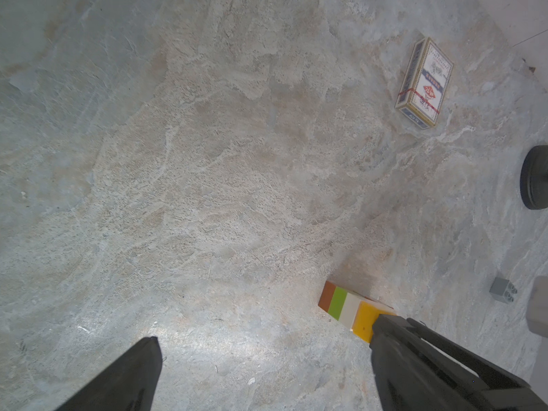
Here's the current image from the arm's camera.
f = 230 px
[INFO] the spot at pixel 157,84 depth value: 0.197 meters
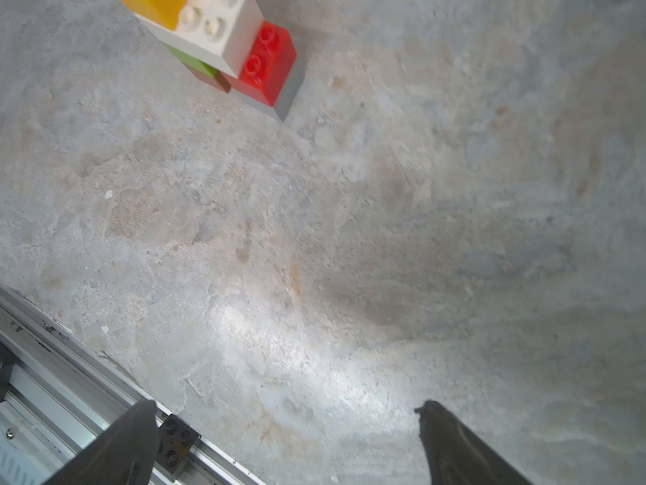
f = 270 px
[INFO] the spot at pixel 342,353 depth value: 0.181 meters
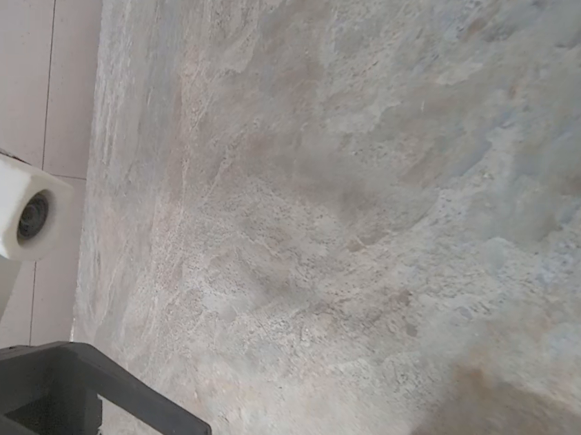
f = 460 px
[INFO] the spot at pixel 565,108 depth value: 0.184 meters
